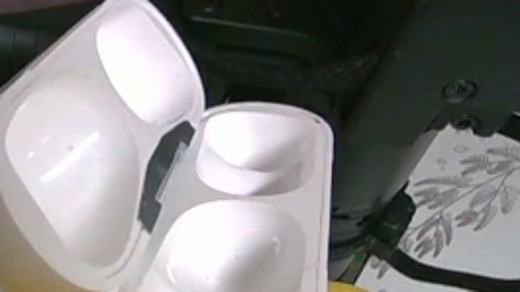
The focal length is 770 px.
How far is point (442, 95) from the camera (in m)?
0.140
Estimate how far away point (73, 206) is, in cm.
7.6
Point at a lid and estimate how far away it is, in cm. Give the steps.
Position in the image: (57, 169)
Edges: (14, 80), (148, 234)
Apparent size = √((148 - 14)² + (234 - 80)²) = 204 px
True size ≈ 2.2 cm
Depth = focal length · true size / apparent size = 770 · 2.2 / 204 = 8.3 cm
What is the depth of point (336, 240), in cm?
21.6
